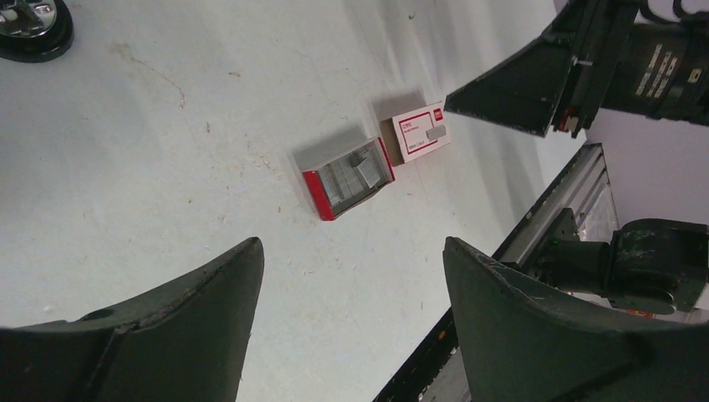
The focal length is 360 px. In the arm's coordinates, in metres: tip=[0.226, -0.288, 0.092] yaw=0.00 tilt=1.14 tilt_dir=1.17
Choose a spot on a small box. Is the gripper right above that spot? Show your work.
Small box: pixel (345, 180)
Where the gripper would land: (259, 245)
Gap right in the image ≈ 0.057 m
Gap up in the image ≈ 0.044 m
Image right, in the arm's axes = (cos(yaw), sin(yaw)) = (cos(0.00), sin(0.00)) = (1.000, 0.000)
Image up, in the arm's axes = (-sin(yaw), cos(yaw)) = (0.000, 1.000)
Move = gap right × image right + gap up × image up = 0.057 × (1.000, 0.000) + 0.044 × (0.000, 1.000) = (0.057, 0.044) m
Target = tip + move = (0.226, -0.288) + (0.057, 0.044) = (0.283, -0.244) m
Distance to move = √(0.057² + 0.044²) = 0.072 m
Lined up (within 0.02 m)? 0.072 ≥ 0.02, so no
